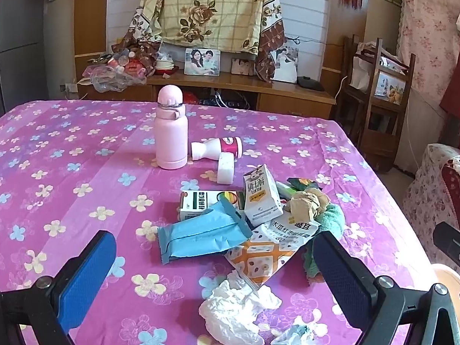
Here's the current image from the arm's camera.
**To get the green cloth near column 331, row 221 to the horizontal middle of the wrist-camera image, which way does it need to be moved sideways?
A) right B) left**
B

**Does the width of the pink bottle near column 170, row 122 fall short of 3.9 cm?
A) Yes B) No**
B

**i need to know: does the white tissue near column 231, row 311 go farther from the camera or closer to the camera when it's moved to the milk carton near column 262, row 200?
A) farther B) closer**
A

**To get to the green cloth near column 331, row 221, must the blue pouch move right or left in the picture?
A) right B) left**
A

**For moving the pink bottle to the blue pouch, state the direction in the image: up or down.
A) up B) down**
B

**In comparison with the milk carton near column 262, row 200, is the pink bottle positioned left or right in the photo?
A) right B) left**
B

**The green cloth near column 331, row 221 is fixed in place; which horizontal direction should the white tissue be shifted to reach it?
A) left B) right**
B

